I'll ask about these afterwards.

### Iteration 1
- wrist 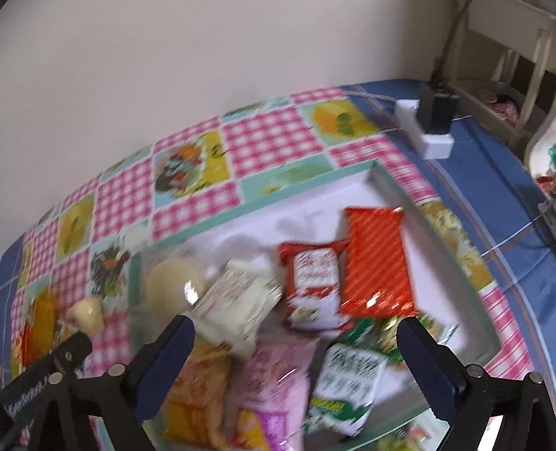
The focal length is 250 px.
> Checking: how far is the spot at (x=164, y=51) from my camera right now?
29.3 cm.
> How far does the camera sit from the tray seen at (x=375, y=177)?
26.2 cm.
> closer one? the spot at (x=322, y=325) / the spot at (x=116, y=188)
The spot at (x=322, y=325).
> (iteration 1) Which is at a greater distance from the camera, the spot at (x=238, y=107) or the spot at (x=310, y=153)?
The spot at (x=238, y=107).

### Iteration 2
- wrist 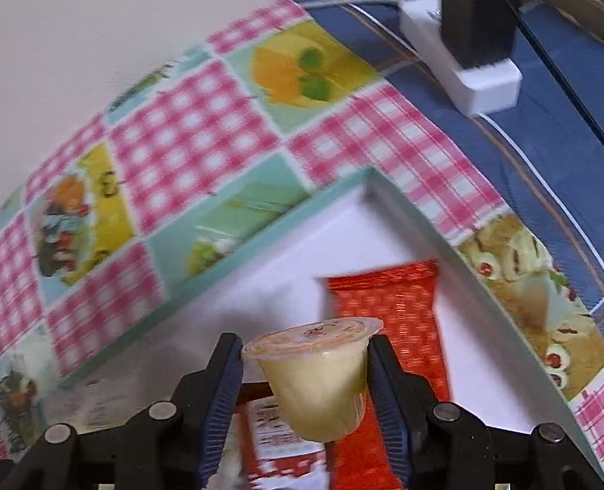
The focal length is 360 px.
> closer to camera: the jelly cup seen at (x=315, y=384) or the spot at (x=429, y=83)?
The jelly cup seen at (x=315, y=384).
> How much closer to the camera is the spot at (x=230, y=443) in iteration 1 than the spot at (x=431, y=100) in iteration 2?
10.6 cm.

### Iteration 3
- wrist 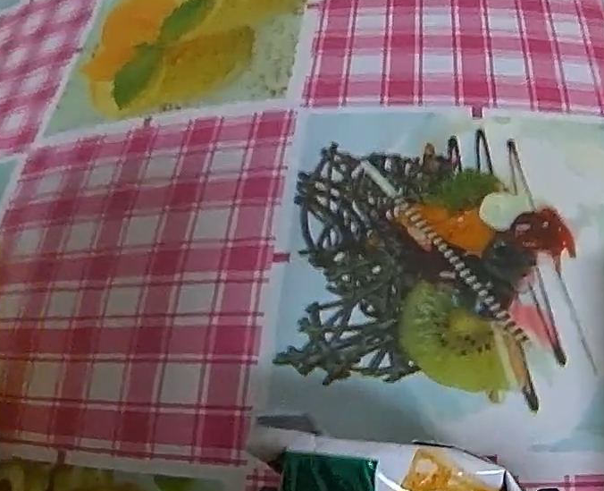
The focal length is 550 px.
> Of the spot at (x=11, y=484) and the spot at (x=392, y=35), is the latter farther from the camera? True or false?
True.
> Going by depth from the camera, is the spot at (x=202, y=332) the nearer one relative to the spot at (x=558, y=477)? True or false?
False.

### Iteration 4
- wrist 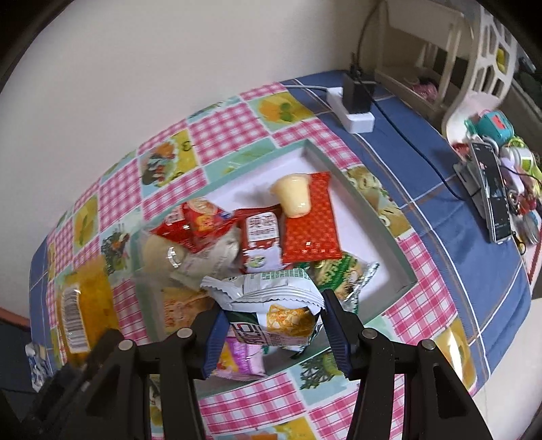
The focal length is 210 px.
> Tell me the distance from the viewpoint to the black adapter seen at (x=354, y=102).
25.1 cm.
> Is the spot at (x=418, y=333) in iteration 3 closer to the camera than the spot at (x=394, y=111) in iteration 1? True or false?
True.
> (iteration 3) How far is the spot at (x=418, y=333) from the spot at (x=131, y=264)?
9.5 cm.
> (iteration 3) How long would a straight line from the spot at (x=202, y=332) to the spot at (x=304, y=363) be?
3.3 cm.
